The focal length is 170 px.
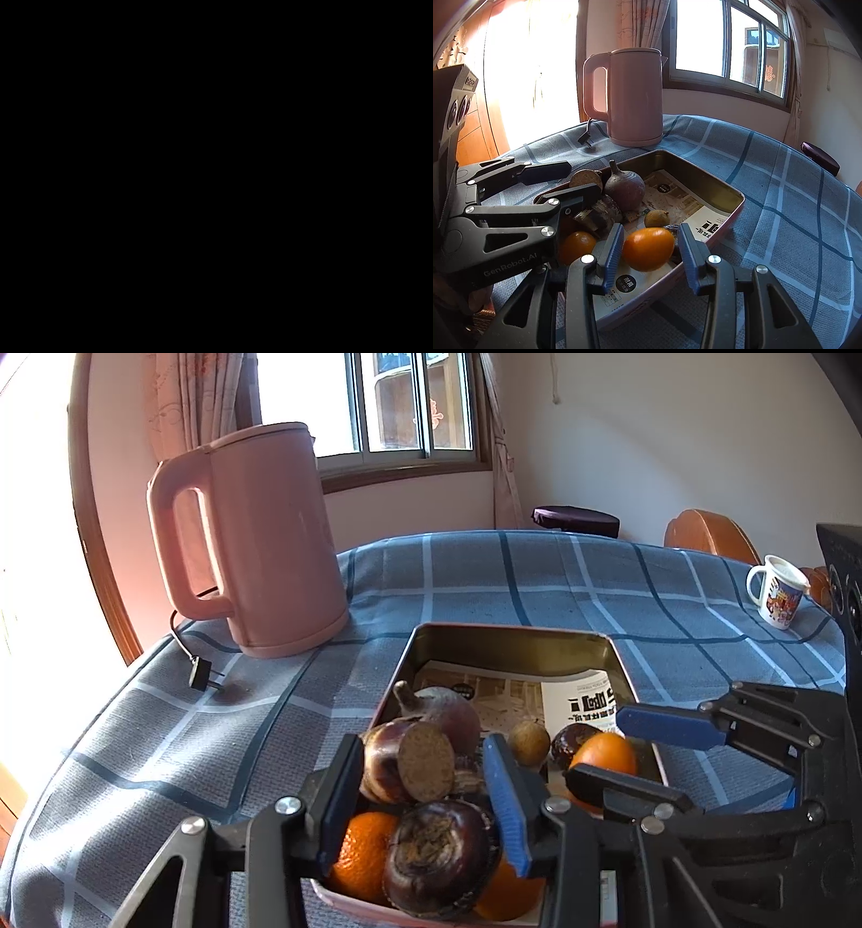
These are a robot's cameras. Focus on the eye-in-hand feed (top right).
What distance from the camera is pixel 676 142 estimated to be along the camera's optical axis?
386 mm

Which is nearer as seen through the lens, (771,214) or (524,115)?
(771,214)

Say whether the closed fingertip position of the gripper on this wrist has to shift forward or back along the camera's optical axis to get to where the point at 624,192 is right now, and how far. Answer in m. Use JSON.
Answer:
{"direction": "forward", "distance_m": 0.052}

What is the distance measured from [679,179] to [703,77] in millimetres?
1221

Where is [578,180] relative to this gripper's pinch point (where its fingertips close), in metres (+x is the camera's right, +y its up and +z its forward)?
(-0.071, 0.041, 0.023)

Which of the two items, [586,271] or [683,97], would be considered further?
[683,97]

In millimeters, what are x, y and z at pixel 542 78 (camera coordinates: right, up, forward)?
(-709, 707, 748)

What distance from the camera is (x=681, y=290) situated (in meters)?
0.13

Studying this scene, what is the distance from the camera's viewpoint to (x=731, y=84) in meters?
1.13

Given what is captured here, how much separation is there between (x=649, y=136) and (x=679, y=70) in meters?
0.97

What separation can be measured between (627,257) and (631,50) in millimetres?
351

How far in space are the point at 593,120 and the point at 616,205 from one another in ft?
1.27

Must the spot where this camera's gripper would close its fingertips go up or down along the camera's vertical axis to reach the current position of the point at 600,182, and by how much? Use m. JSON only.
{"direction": "up", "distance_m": 0.038}

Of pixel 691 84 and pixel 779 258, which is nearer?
pixel 779 258

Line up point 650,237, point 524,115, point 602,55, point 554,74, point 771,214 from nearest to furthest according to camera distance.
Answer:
point 650,237 < point 771,214 < point 602,55 < point 554,74 < point 524,115

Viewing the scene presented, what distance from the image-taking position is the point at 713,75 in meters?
1.05

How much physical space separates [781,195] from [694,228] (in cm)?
19.7

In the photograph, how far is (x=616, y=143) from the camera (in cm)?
37.7

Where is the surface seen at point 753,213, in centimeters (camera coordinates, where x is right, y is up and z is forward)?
(15.2, -4.2, 20.4)

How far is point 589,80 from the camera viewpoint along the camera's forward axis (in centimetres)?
29.6

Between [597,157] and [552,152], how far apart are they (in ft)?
0.44

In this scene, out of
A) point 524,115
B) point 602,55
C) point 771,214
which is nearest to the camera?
point 771,214

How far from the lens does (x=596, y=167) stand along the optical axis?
0.904 feet

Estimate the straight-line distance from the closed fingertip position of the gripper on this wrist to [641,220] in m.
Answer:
0.07

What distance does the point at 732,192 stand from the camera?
176 millimetres

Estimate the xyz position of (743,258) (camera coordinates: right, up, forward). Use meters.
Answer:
(0.105, -0.082, 0.149)

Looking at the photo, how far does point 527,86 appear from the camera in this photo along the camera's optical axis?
734 mm
